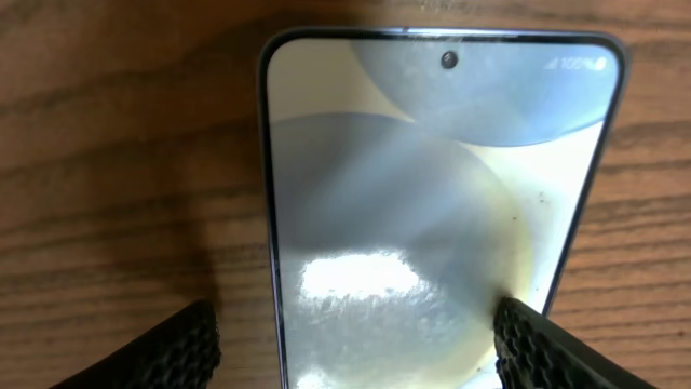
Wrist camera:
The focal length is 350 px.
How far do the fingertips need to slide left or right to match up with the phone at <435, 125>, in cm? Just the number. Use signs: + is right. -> +2.2
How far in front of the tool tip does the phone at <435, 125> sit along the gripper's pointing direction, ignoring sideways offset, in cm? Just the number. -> 1.1
